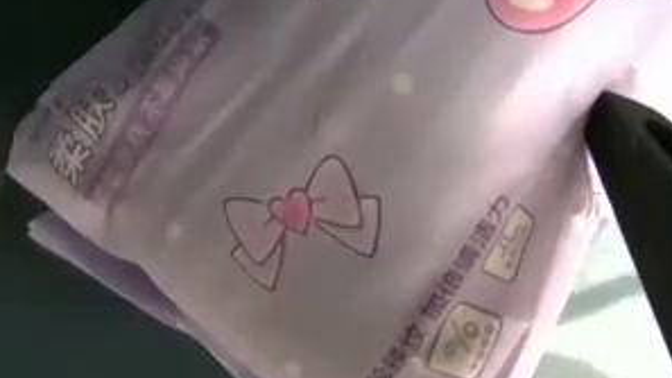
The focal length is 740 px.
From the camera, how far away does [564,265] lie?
128 millimetres

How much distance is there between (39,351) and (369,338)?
0.499ft

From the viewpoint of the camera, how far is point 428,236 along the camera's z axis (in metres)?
0.12

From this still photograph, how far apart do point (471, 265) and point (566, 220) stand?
0.70 inches

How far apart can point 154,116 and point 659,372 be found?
16.5cm

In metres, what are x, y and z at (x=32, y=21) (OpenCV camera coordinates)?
(-0.101, -0.055, 0.234)

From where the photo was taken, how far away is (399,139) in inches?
4.61

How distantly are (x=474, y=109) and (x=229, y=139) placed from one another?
0.127 ft

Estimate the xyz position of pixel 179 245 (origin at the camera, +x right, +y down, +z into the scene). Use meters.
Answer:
(-0.026, 0.009, 0.122)

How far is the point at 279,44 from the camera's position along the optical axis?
0.12 meters

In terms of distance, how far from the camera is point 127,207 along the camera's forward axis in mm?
124

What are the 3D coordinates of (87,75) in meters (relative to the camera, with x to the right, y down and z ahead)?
(-0.046, -0.021, 0.131)

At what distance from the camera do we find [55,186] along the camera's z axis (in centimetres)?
12.8

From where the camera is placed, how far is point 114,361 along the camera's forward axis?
0.23m

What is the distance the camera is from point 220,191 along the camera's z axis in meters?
0.12

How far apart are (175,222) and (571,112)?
6.6cm

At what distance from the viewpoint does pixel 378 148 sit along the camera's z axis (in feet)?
0.38
